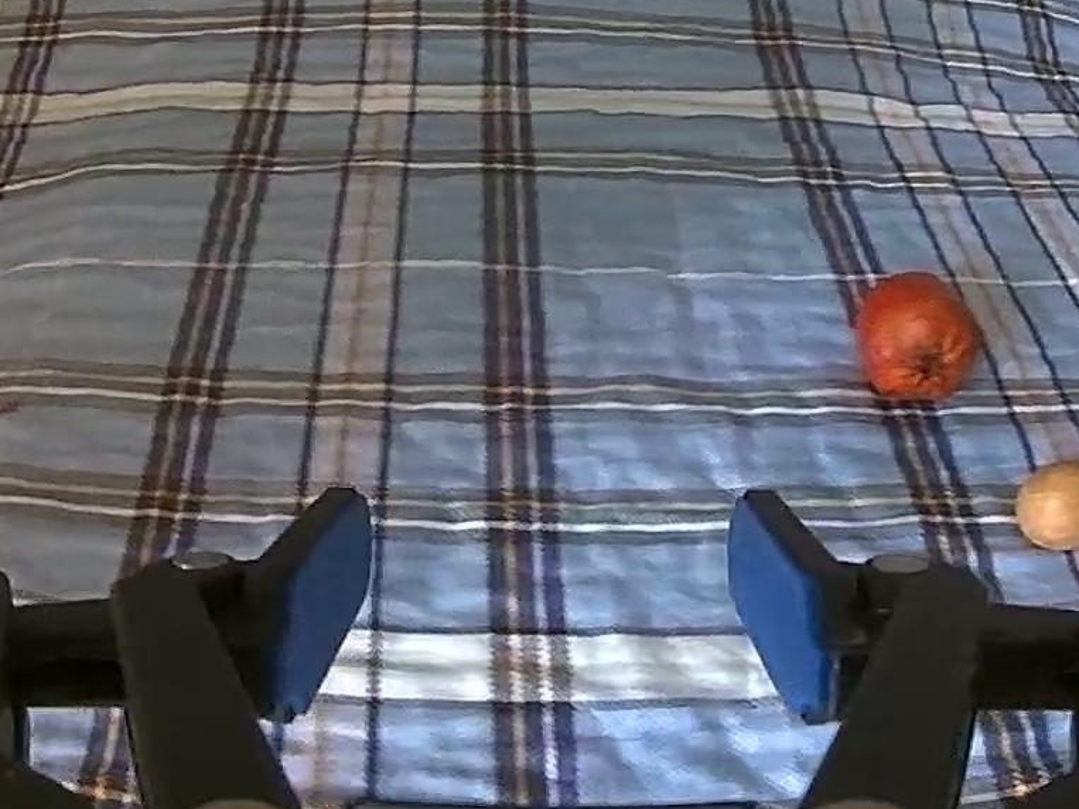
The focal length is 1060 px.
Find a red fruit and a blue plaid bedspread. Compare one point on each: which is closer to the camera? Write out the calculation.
Red fruit: at (919, 340), depth ≈ 26.4 cm
Blue plaid bedspread: at (502, 225), depth ≈ 32.3 cm
Comparison: 26.4 < 32.3
Closer: red fruit
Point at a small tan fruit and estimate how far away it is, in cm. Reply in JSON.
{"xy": [1068, 499], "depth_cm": 23.0}
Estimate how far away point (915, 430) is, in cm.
26.9
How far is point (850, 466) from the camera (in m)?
0.26
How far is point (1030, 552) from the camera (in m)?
0.24
